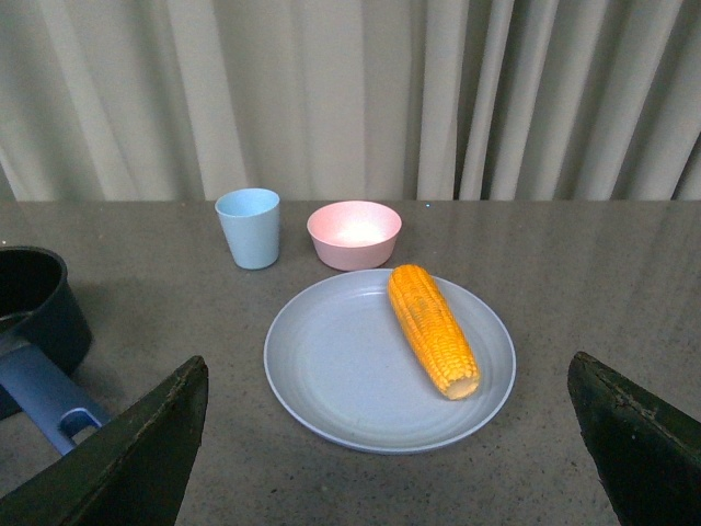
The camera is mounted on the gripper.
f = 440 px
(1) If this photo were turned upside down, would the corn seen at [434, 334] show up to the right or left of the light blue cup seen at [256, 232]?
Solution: Left.
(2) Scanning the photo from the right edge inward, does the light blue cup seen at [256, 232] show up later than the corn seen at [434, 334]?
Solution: Yes.
